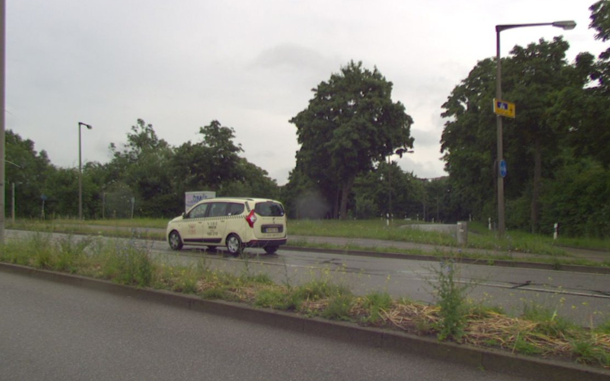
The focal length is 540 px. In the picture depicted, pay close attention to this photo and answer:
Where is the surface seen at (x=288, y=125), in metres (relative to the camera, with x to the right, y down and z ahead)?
(-1.60, -6.08, 52.47)

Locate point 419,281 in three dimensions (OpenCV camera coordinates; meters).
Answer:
(2.23, 1.72, 10.66)

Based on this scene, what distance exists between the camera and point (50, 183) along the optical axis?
55.0 meters

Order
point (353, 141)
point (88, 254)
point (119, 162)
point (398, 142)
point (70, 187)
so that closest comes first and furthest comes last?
1. point (88, 254)
2. point (353, 141)
3. point (398, 142)
4. point (70, 187)
5. point (119, 162)

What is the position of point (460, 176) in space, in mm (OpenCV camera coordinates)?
(19173, -1719, 67717)

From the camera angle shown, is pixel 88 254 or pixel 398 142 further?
pixel 398 142

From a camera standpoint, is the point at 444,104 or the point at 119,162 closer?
the point at 444,104

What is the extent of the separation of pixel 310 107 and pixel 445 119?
12011 mm

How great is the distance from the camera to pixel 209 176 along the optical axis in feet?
178

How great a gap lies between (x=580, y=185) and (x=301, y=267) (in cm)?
2240

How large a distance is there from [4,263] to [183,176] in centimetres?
4271

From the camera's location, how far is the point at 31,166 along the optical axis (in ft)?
190

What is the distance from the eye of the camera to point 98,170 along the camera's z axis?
67.2m

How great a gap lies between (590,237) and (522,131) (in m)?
7.69

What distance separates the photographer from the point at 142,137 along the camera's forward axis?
7312 cm

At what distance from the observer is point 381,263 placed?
1462 centimetres

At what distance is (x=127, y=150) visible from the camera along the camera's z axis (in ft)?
233

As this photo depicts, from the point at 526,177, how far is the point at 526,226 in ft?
22.0

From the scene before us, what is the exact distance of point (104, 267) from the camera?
31.8 feet

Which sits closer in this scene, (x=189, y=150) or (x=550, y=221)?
(x=550, y=221)

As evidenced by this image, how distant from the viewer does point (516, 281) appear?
1038cm

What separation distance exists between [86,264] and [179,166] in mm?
41925

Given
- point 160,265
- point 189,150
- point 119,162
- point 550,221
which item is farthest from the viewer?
point 119,162
